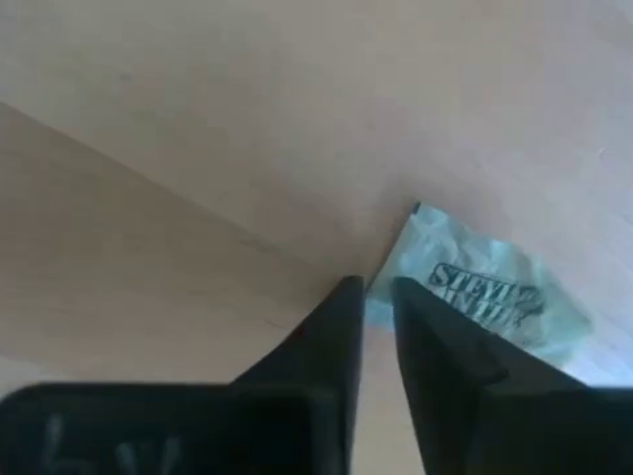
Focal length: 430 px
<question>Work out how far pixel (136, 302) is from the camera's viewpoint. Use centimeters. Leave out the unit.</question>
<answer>9.4</answer>
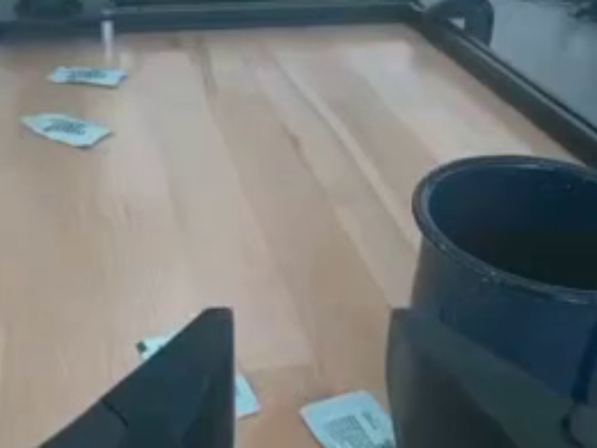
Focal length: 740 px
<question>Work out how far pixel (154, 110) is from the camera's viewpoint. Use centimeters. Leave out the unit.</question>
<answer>56.9</answer>
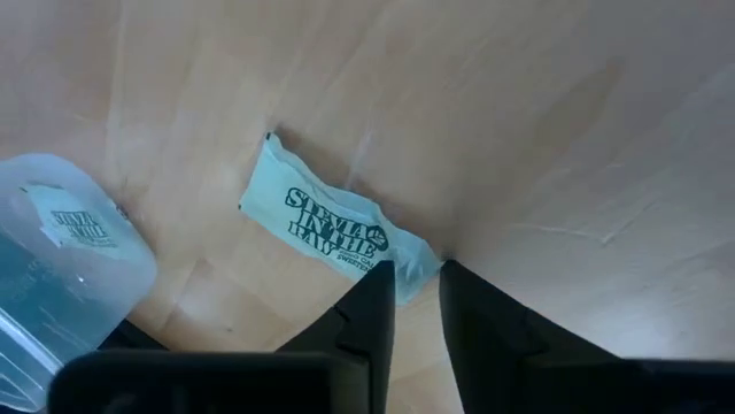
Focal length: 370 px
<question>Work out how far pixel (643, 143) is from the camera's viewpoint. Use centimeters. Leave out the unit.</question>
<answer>7.4</answer>
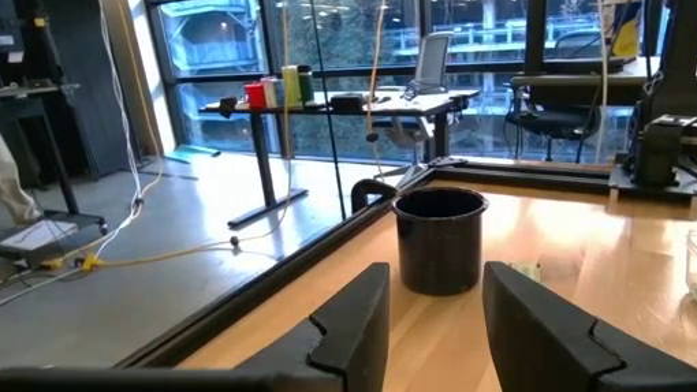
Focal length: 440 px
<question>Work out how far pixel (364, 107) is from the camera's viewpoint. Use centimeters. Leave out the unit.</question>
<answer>222.9</answer>
